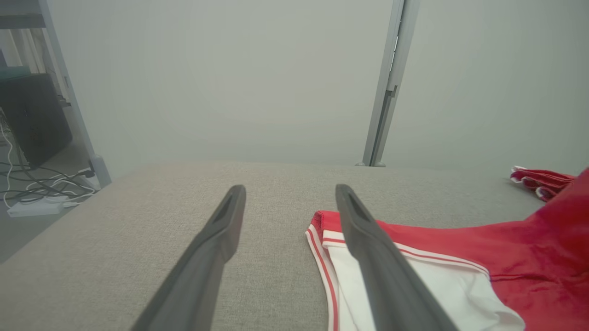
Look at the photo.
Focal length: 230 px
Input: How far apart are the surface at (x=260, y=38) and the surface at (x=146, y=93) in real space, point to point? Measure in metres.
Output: Around 0.385 metres.
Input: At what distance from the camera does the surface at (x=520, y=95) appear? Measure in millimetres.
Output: It's about 695 millimetres away.
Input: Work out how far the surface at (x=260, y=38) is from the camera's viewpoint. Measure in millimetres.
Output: That's 623 millimetres.
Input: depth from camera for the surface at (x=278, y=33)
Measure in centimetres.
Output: The surface at (x=278, y=33) sits about 61.9 centimetres away.
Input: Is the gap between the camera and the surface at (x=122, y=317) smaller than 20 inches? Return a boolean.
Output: true
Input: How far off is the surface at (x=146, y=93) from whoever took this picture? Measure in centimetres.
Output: The surface at (x=146, y=93) sits about 67.1 centimetres away.
